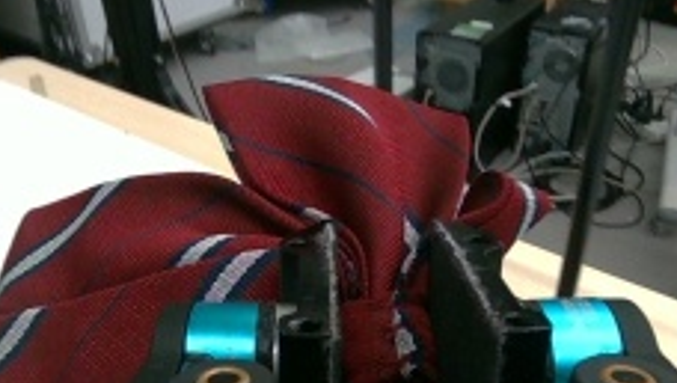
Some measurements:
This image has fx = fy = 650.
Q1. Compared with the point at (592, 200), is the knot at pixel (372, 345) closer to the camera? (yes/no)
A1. Yes.

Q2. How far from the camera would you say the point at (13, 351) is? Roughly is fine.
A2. That's 11 cm.

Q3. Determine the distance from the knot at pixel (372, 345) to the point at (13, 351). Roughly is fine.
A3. ~6 cm

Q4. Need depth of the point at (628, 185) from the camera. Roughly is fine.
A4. Estimated at 163 cm.

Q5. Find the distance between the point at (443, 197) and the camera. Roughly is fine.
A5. I'd say 14 cm.

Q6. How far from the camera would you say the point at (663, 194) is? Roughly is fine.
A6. It's about 149 cm away.

